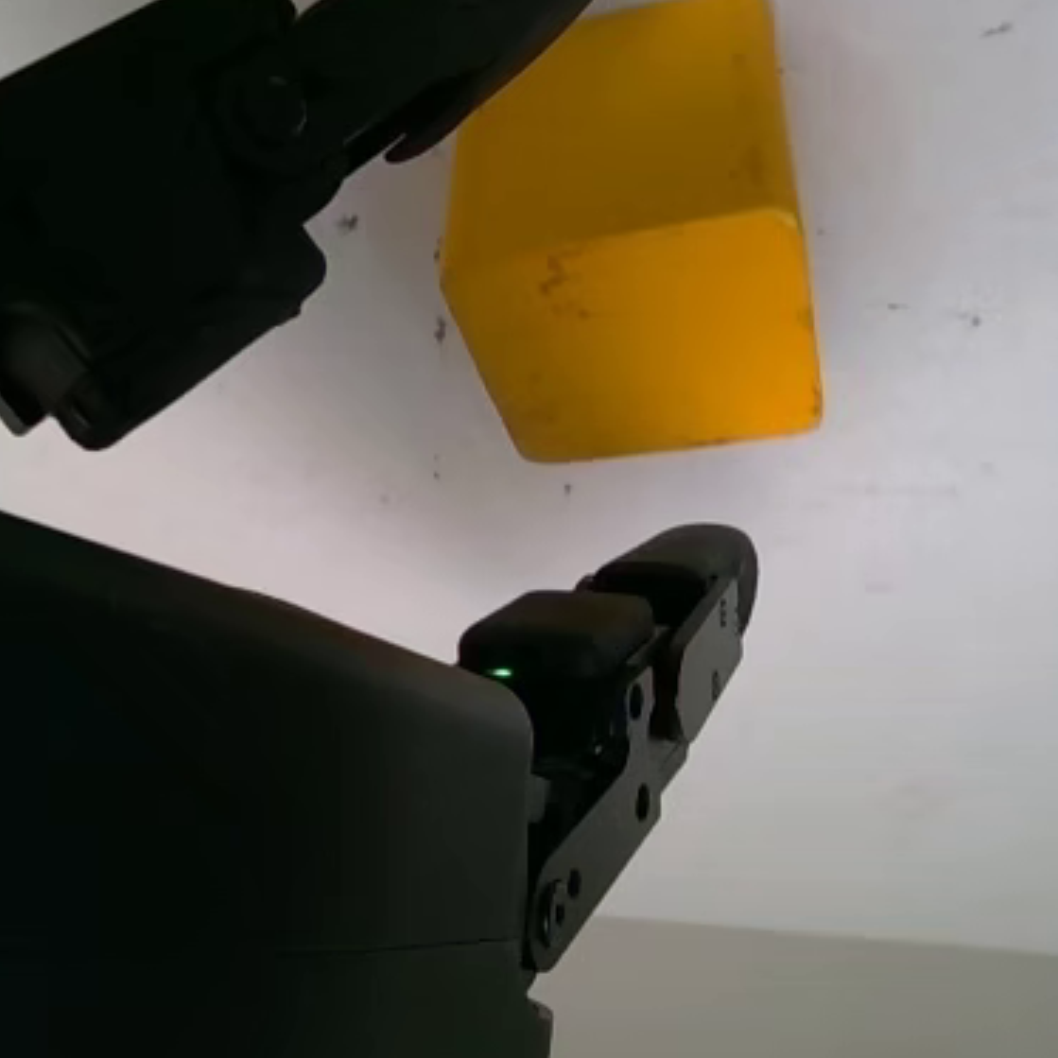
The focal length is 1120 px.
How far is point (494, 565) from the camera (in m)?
0.31
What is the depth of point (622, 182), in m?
0.14
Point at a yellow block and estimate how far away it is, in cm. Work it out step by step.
Position in the image: (639, 262)
Edge pixels: (442, 256), (798, 203)
Size in the image = sqrt((798 - 442)**2 + (256 - 203)**2) = 360 px
Actual size ~ 4.6 cm
Depth = focal length * actual size / size in the image = 1120 * 4.6 / 360 = 14.3 cm
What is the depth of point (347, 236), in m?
0.21
